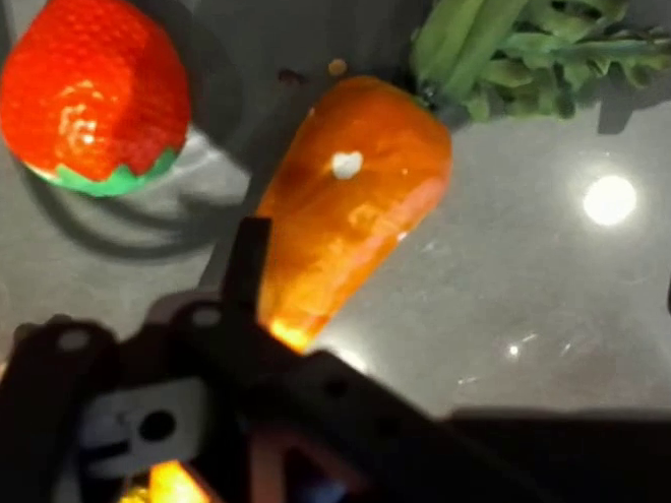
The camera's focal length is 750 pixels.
Prompt: depth of the red strawberry at pixel 96,78
Use cm. No need to be exact. Digits only.
Response: 17

Prompt: The orange toy carrot at pixel 361,180 is how far from the camera in cm? No need to be exact. Digits only.
Response: 18

Prompt: Is the width of the red strawberry at pixel 96,78 above 3.2 centimeters?
Response: Yes.

